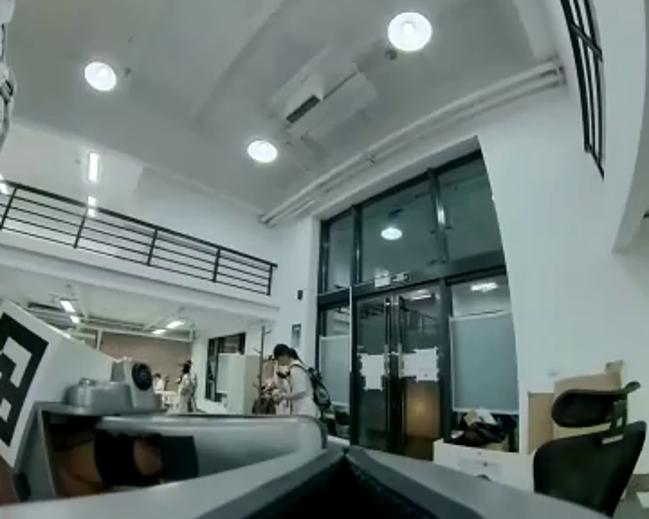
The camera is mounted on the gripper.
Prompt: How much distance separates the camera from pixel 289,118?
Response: roughly 13.1 feet

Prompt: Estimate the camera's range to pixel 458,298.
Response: roughly 11.3 feet

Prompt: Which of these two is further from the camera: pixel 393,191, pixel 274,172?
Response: pixel 274,172

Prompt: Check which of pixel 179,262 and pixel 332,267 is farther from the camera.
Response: pixel 332,267

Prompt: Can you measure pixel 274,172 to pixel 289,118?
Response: roughly 7.4 feet

